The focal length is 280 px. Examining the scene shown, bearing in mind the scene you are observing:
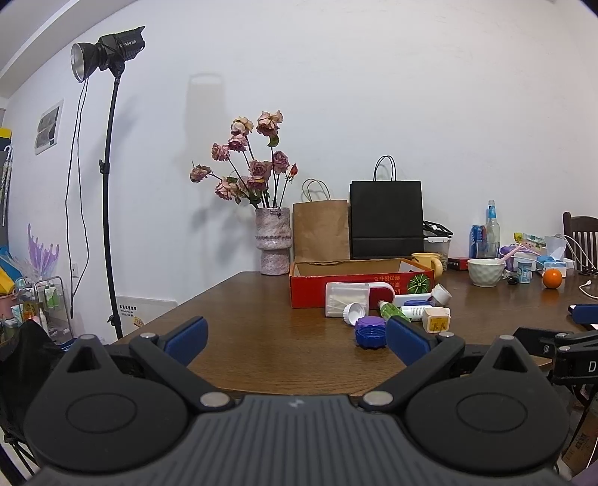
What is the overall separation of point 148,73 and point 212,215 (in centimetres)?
91.1

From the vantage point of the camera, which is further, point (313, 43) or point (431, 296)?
point (313, 43)

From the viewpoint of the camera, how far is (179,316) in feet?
1.807

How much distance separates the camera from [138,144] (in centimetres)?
115.7

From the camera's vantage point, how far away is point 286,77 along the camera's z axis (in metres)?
1.025

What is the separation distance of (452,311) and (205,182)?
1028 mm

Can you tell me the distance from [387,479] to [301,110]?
1.165 m

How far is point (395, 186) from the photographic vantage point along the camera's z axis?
906 millimetres

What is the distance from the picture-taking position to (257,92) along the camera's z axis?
1.050 meters

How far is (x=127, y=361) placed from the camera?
79 millimetres

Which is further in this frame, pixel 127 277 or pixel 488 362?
pixel 127 277

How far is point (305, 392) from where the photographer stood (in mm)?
285

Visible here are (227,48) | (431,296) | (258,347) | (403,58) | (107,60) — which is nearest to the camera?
(258,347)

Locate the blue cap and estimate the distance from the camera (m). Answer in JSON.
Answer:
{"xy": [370, 337], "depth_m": 0.378}

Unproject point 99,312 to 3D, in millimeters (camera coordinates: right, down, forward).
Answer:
(-1148, 367, 1294)

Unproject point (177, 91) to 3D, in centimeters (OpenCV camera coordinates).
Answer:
(-58.2, -76.4, 110.2)

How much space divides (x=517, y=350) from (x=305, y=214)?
0.972m

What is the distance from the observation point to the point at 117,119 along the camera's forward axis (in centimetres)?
116.6
